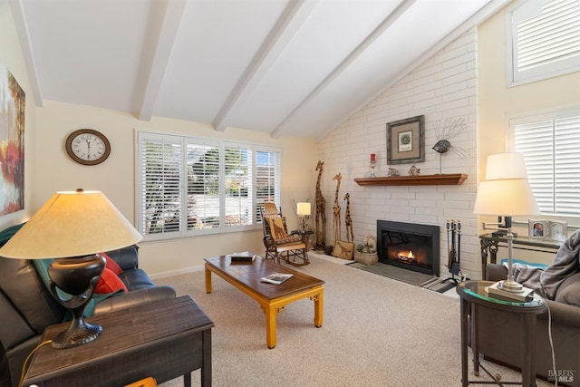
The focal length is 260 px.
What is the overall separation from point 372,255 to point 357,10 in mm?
3704

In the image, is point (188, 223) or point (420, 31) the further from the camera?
point (188, 223)

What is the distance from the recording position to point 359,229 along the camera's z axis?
17.1ft

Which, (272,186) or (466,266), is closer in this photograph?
(466,266)

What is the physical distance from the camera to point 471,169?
3.67 meters

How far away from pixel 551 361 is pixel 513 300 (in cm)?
69

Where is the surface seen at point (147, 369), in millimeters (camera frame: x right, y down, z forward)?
(-686, 844, 1253)

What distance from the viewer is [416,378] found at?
1.87 meters

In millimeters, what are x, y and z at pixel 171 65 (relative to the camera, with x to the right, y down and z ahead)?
(-1481, -1600, 3266)

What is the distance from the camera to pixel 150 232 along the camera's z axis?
13.2 feet

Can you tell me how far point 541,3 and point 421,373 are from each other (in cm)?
445

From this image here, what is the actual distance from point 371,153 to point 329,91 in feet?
4.65

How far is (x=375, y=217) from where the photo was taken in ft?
16.1

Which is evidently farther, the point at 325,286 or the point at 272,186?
the point at 272,186

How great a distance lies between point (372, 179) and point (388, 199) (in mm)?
466

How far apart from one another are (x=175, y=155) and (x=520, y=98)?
4.98 m

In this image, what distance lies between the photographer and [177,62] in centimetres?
323

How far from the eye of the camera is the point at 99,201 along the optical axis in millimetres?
1225

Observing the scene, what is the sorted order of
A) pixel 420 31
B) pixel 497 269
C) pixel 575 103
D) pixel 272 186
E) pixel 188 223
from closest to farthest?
pixel 497 269 → pixel 575 103 → pixel 420 31 → pixel 188 223 → pixel 272 186

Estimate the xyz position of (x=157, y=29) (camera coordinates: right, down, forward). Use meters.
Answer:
(-1.40, -1.73, 2.75)

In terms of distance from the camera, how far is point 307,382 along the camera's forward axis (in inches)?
72.9

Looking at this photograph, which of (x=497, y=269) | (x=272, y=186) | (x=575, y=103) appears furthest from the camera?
(x=272, y=186)

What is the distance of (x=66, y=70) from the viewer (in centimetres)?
305
